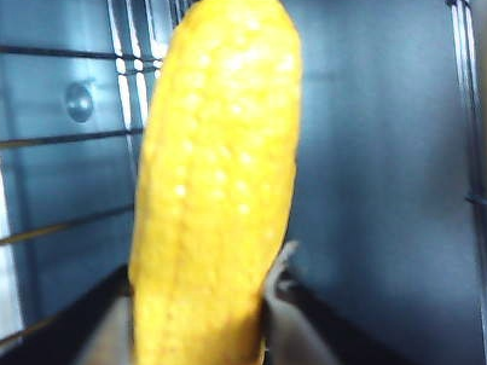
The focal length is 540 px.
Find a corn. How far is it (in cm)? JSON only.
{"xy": [224, 189], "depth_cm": 10.9}
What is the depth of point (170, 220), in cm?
11.0
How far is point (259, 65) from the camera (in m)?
0.107
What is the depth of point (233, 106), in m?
0.107
